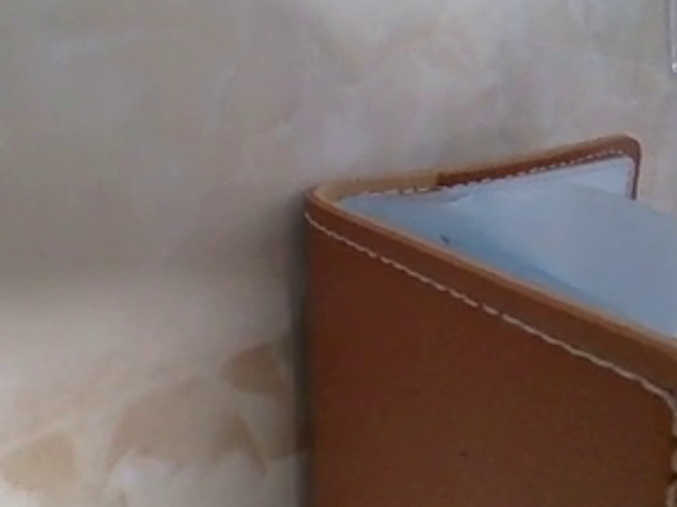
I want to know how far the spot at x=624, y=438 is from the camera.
That's 80 millimeters.
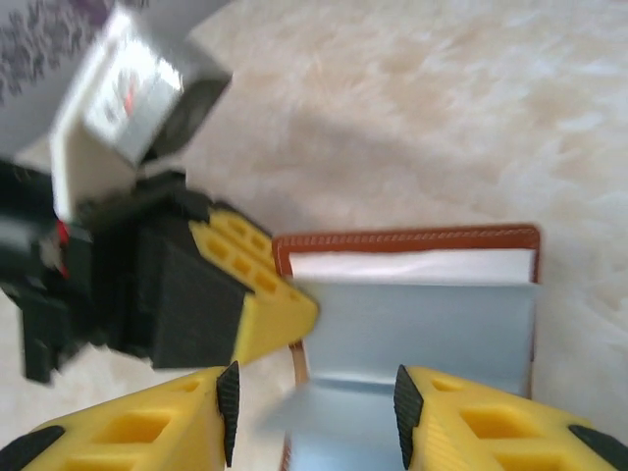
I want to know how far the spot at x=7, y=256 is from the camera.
That's 128 millimeters.
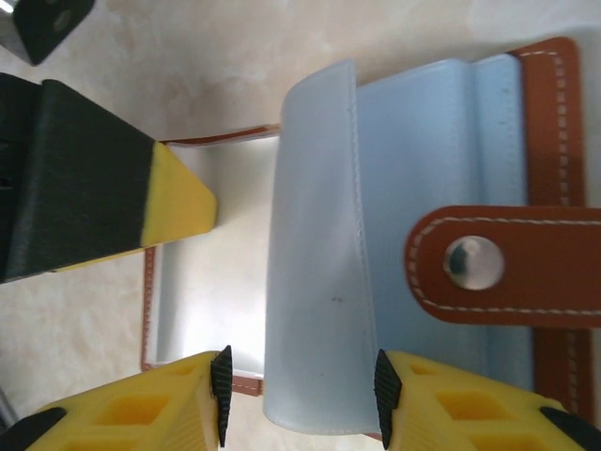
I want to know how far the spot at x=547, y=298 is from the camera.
That's 79 millimeters.
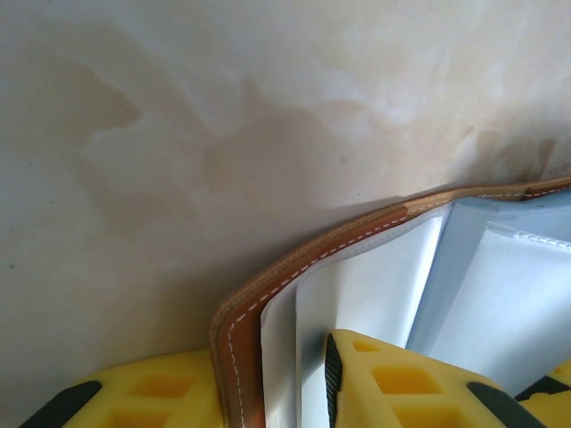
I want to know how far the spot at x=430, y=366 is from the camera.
That's 69 millimeters.
